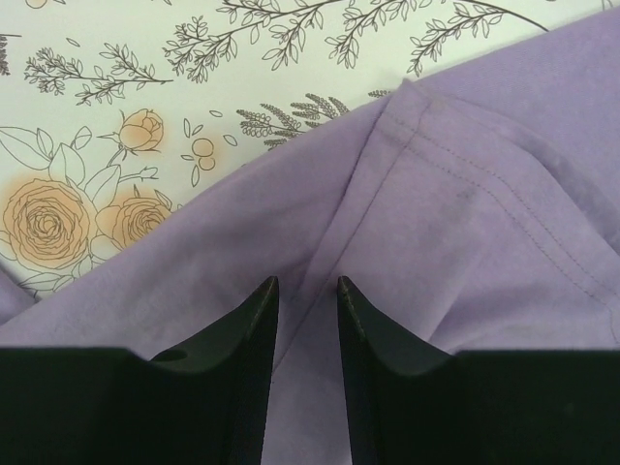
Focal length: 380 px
forward gap from fingertips along the tool axis to the lavender fabric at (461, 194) - 0.028 metres
forward gap from fingertips along the tool axis to the floral cloth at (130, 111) - 0.057 metres
the lavender fabric left-right relation to gripper - right
the floral cloth lateral side vs the fingertips - left
